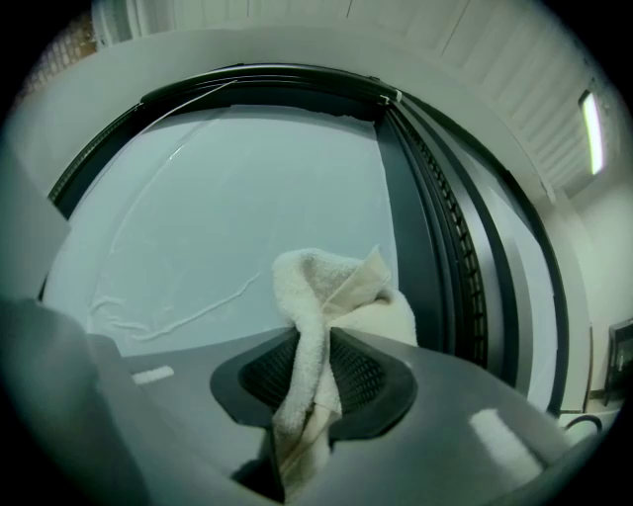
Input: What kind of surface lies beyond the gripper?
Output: A pale, smooth surface with some wrinkles
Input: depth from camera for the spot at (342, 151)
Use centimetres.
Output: 24.0
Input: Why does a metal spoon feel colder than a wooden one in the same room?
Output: Metal conducts heat away from your hand faster than wood does, so it feels colder even at the same temperature.
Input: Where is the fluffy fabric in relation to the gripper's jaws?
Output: The white fabric is held between the two dark, textured jaws of the gripper.
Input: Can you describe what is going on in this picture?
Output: A gripper seen through a fisheye lens is pinching a white, towel-like cloth. Beyond it is a pale, slightly wrinkled surface bordered by dark edges. Light-coloured panels and a bright light are visible towards the upper right.
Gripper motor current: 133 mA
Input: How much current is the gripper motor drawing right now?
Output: 133 mA
